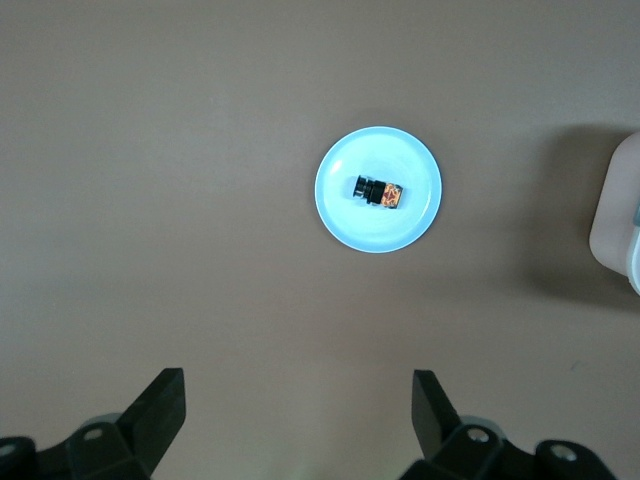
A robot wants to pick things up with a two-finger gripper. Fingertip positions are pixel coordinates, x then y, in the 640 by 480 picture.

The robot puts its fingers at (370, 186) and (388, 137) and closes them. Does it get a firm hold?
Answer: No

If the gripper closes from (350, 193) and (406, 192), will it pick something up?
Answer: Yes

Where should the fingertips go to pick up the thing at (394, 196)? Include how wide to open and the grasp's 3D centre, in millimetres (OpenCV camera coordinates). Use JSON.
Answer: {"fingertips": [[372, 210], [381, 174]], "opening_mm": 55, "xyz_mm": [82, -78, 585]}

